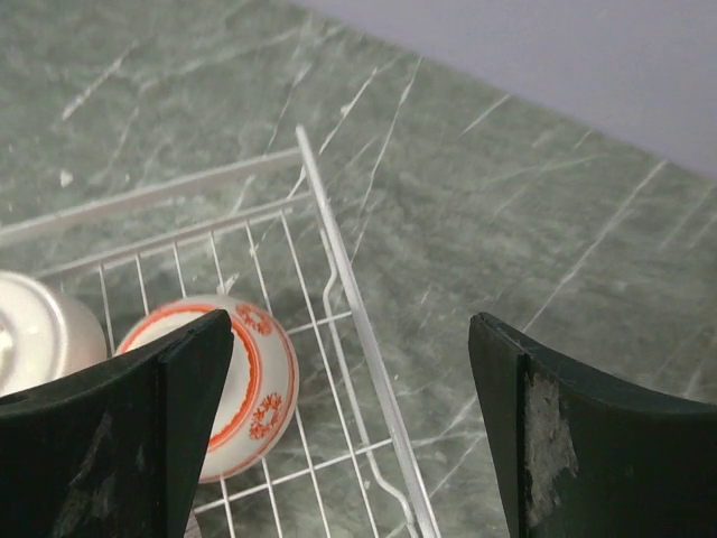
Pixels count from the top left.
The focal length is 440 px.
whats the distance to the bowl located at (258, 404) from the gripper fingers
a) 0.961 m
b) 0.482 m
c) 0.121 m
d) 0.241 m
c)
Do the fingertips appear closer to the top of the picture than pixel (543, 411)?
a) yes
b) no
a)
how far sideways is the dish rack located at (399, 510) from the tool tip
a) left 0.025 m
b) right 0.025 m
b)
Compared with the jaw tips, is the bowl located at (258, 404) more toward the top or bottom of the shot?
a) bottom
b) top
a)
